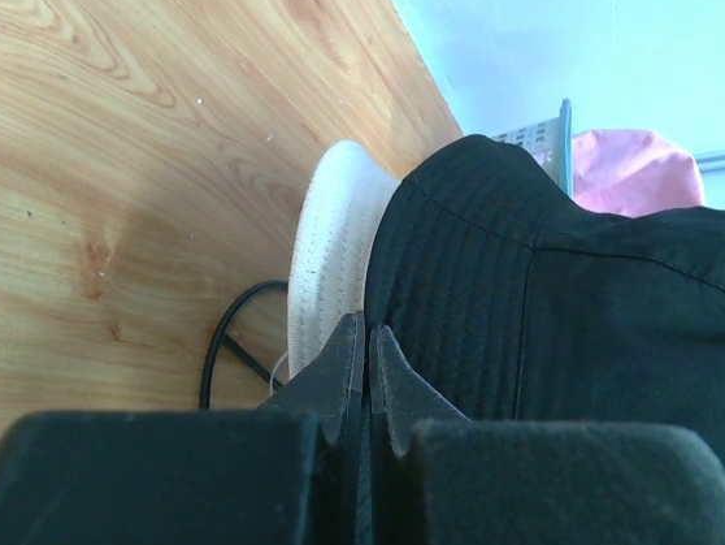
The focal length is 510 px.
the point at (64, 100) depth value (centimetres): 21.5
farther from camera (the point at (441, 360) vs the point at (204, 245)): point at (204, 245)
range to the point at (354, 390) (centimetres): 9.3
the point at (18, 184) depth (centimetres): 19.6
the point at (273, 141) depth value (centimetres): 35.0
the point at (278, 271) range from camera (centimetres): 34.3
